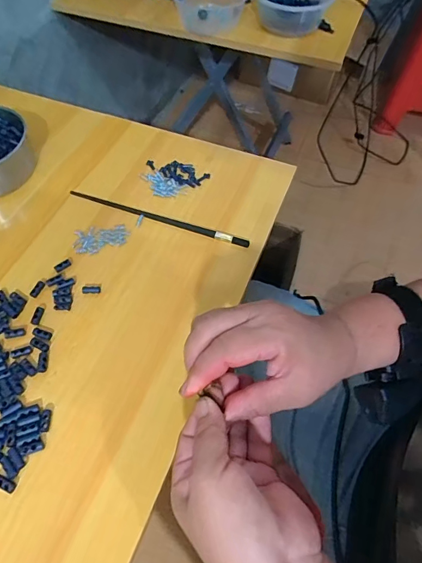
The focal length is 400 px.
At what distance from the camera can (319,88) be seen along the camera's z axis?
1.222 m

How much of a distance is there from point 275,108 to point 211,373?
3.625ft

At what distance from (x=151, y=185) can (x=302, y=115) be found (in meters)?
0.863

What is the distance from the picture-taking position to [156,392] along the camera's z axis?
1.186 ft

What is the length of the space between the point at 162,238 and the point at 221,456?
0.890 ft

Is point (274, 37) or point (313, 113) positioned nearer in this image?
point (274, 37)

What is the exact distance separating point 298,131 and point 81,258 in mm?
940

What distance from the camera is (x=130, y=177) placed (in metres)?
0.509

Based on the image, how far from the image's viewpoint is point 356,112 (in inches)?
45.94

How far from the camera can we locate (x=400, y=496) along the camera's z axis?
27.8 cm

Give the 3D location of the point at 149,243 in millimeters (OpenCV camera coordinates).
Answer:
(-70, -43, 451)

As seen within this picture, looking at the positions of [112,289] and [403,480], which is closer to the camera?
[403,480]

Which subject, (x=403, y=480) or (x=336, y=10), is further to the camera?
(x=336, y=10)

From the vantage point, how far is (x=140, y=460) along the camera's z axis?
1.090ft

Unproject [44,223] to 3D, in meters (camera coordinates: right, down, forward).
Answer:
(-0.195, -0.069, 0.465)

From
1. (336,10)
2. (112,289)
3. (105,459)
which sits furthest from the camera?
(336,10)

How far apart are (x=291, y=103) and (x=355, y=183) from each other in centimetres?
32.8

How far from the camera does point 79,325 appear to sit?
0.395 metres

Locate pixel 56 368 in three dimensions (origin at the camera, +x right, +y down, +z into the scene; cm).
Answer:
(-14.4, 8.0, 37.2)

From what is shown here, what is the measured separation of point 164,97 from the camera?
1234 mm

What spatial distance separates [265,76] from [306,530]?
1274mm

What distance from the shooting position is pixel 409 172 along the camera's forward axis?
1.151 metres

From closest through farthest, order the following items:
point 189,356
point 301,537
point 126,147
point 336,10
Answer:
1. point 301,537
2. point 189,356
3. point 126,147
4. point 336,10
